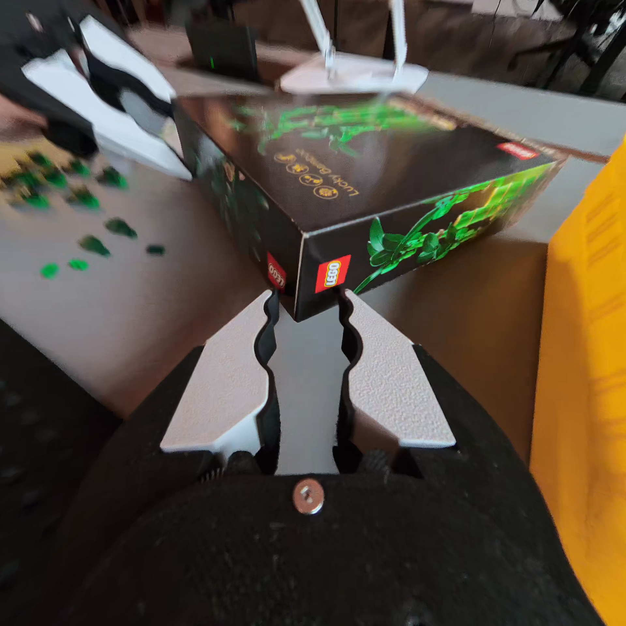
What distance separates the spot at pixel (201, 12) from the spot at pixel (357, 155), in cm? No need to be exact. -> approximately 354 cm
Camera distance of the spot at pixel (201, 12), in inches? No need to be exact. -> approximately 92 in
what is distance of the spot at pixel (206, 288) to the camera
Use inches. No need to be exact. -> approximately 10 in
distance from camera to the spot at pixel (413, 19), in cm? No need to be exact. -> approximately 289 cm
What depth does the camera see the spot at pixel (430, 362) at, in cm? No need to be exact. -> approximately 9 cm
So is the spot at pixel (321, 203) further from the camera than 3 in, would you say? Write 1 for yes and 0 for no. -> 1
